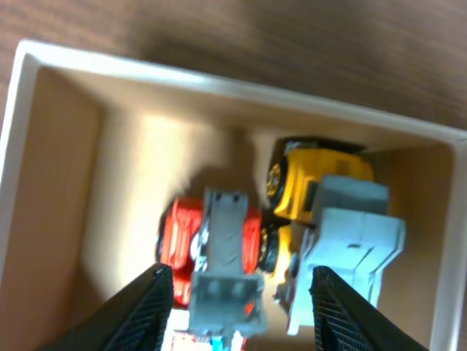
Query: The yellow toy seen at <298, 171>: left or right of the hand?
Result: I'd say right.
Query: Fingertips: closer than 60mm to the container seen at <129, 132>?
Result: Nope.
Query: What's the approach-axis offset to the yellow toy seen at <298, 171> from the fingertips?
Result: Something like 3.8in.
